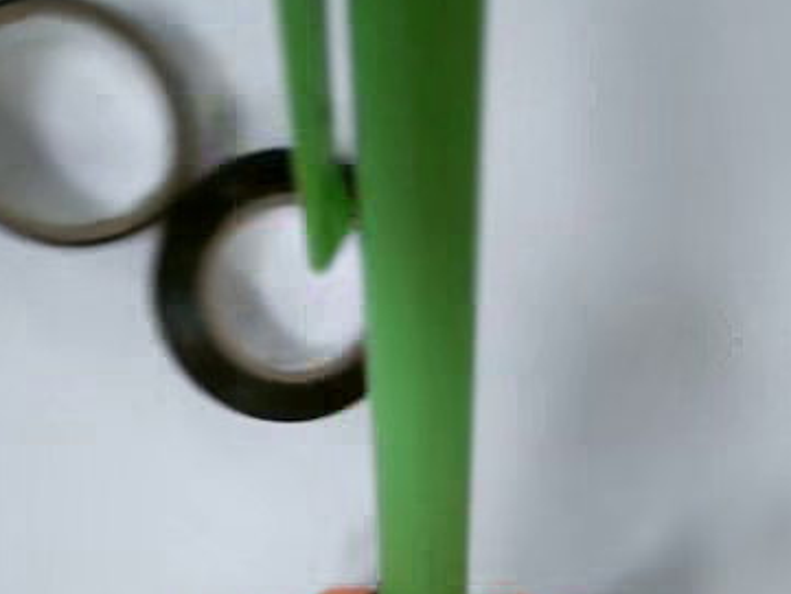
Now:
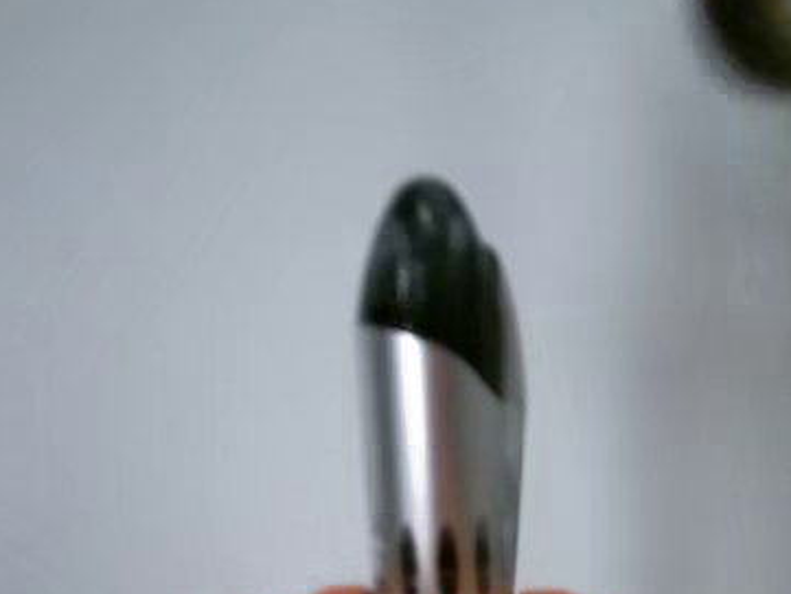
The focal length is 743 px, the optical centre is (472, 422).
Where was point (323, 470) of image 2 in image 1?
out of view
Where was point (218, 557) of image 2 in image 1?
out of view
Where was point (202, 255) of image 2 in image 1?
out of view
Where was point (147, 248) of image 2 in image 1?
out of view
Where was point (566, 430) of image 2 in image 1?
out of view
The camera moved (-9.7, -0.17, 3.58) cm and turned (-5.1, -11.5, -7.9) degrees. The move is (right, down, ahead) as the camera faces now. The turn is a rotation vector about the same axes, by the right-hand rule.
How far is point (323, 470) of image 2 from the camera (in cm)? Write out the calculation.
In image 1: out of view, so can't triangulate
Depth by eye ≈ 14.5 cm
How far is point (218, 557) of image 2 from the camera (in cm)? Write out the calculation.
In image 1: out of view, so can't triangulate
Depth by eye ≈ 14.5 cm
